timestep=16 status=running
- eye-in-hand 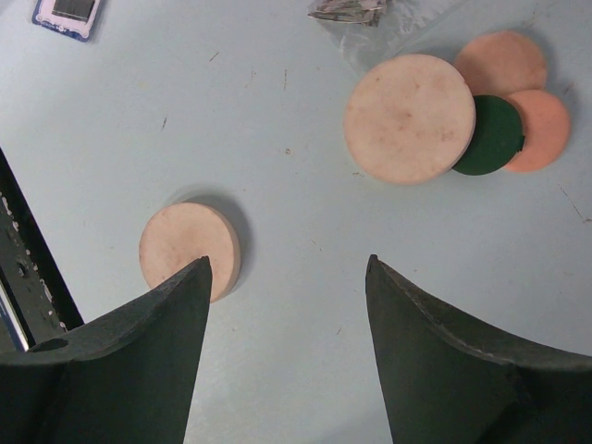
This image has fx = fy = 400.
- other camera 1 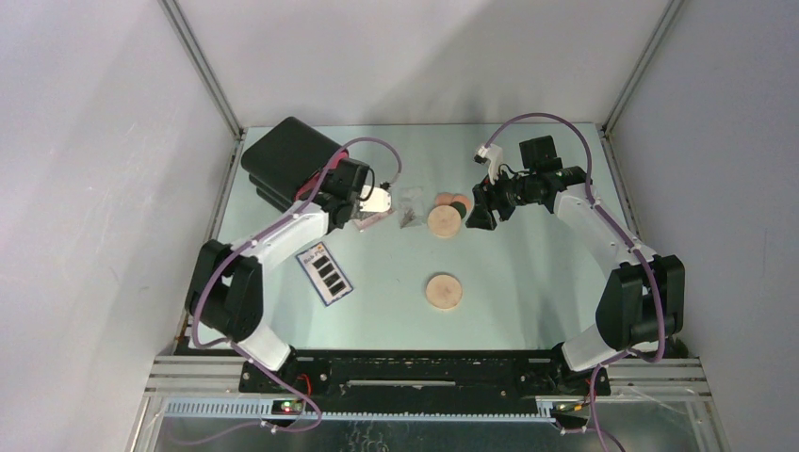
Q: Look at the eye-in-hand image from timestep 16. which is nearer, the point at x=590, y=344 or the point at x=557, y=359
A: The point at x=557, y=359.
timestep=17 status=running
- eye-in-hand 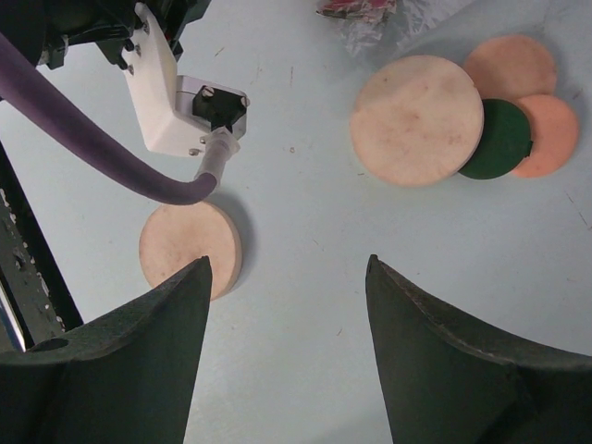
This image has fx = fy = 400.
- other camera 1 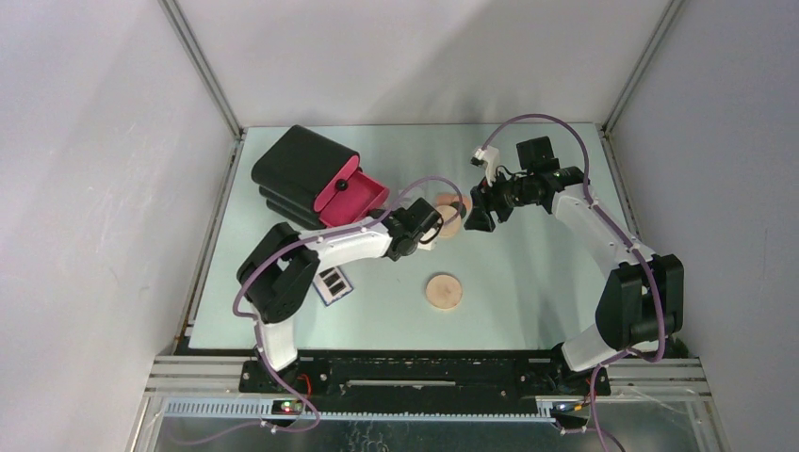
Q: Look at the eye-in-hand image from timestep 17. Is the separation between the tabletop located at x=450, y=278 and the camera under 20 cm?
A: No.
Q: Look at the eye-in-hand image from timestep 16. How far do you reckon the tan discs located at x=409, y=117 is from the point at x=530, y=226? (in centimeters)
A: About 11.0 cm.
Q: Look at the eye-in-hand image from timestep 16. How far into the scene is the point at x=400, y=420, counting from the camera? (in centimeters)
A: About 10.4 cm.
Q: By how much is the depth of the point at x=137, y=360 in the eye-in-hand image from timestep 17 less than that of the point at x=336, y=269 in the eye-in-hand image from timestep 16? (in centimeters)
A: 22.7 cm.
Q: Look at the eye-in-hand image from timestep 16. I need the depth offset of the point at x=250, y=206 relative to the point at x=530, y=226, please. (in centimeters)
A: About 5.3 cm.
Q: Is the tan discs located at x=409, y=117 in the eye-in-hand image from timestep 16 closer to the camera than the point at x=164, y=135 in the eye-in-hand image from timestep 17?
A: No.
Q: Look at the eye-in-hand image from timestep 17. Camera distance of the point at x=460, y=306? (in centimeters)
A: About 28.1 cm.
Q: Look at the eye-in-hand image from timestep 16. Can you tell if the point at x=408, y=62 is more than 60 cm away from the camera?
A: No.
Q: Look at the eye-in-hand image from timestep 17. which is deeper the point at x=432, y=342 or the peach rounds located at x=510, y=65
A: The peach rounds located at x=510, y=65.
